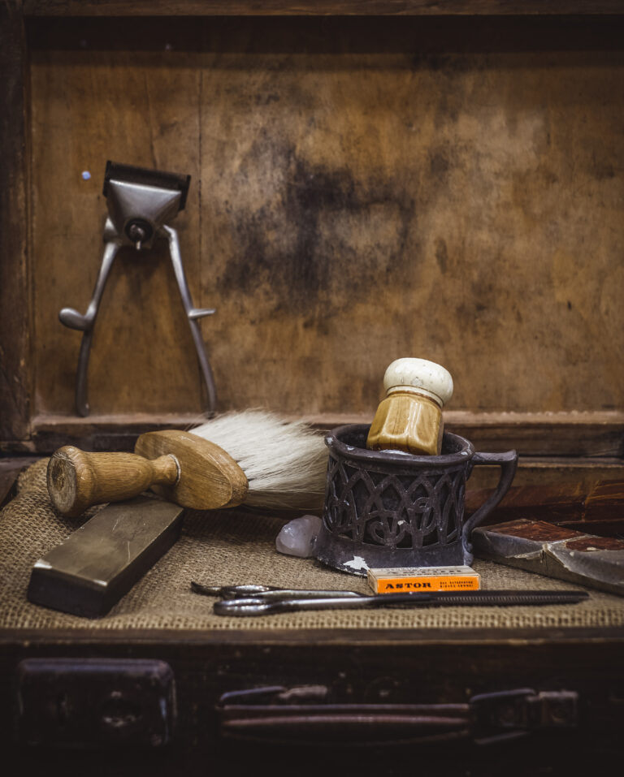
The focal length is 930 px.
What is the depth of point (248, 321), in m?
0.558
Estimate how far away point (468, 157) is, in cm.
54.4
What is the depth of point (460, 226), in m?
0.549
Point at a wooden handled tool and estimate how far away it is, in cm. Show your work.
Pixel: (201, 467)
Edges: (49, 479), (325, 457)
Apparent size = √((325 - 49)² + (479 - 457)²) = 277 px
Actual size ≈ 13.3 cm
Distance = focal length · actual size / apparent size = 930 · 13.3 / 277 = 44.7 cm
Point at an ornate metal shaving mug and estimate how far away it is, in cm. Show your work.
Pixel: (400, 503)
Edges: (322, 516), (509, 485)
Apparent size = √((509 - 322)² + (516 - 485)²) = 190 px
Actual size ≈ 8.3 cm
Distance = focal length · actual size / apparent size = 930 · 8.3 / 190 = 40.6 cm
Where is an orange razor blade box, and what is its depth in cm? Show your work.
Pixel: (424, 579)
Edges: (368, 580), (480, 578)
Apparent size = √((480 - 368)² + (580 - 578)²) = 112 px
Actual size ≈ 4.7 cm
Distance = focal length · actual size / apparent size = 930 · 4.7 / 112 = 39.0 cm
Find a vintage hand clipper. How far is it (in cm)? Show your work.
Pixel: (139, 231)
Edges: (88, 414), (146, 170)
Apparent size = √((146 - 88)² + (414 - 170)²) = 251 px
Actual size ≈ 13.9 cm
Distance = focal length · actual size / apparent size = 930 · 13.9 / 251 = 51.5 cm
